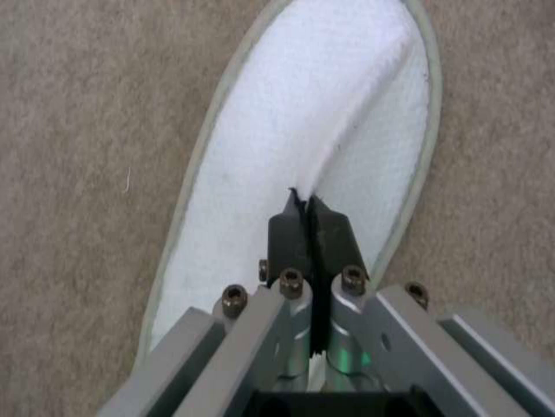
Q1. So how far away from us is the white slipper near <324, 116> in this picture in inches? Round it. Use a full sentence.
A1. The camera sees the white slipper near <324, 116> at a depth of 6 inches.

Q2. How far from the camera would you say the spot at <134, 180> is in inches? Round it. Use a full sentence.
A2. The distance between the lens and the spot at <134, 180> is 8 inches.

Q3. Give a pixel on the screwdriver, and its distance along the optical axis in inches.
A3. I can't tell, because I don't see any screwdriver.

